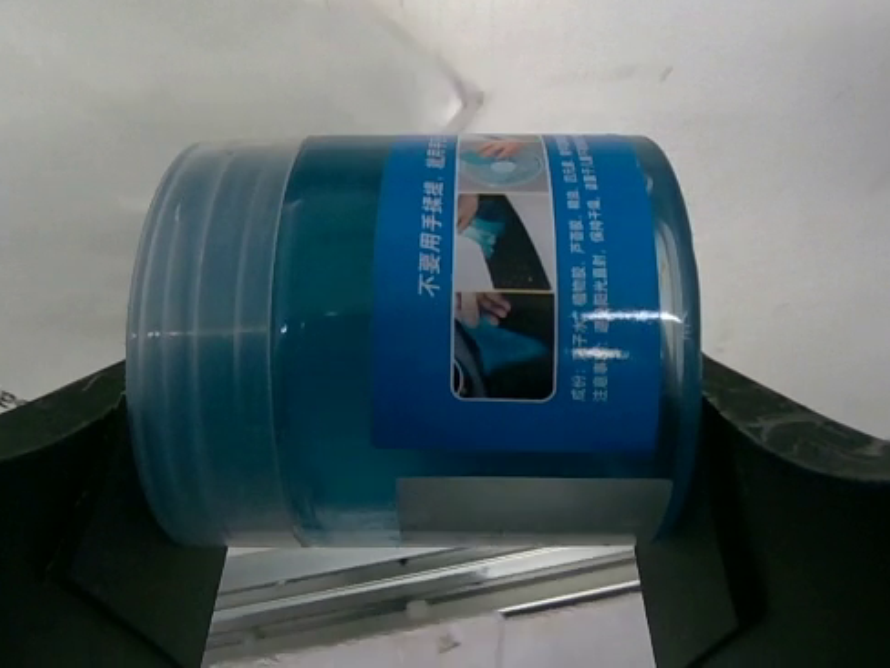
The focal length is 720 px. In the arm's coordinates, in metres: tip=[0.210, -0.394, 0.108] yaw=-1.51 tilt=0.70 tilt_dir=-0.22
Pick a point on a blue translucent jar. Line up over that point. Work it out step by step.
Blue translucent jar: pixel (422, 340)
Spot straight below the gripper: (436, 317)
Offset right in the image: about -0.013 m
Offset up in the image: about 0.020 m, ignoring height (the point only appears below the landing spot because of the viewpoint)
Image right, in the arm's axes = (cos(yaw), sin(yaw)) = (cos(-1.51), sin(-1.51)) = (0.061, -0.998)
Image up, in the arm's axes = (-sin(yaw), cos(yaw)) = (0.998, 0.061)
Move = offset right * image right + offset up * image up = -0.013 * (0.061, -0.998) + 0.020 * (0.998, 0.061) = (0.019, 0.014) m
New position = tip + move = (0.210, -0.394) + (0.019, 0.014) = (0.229, -0.380) m
Length of the move = sqrt(0.019^2 + 0.014^2) = 0.024 m
Lined up before the move (within 0.02 m)? 0.024 >= 0.02, so no
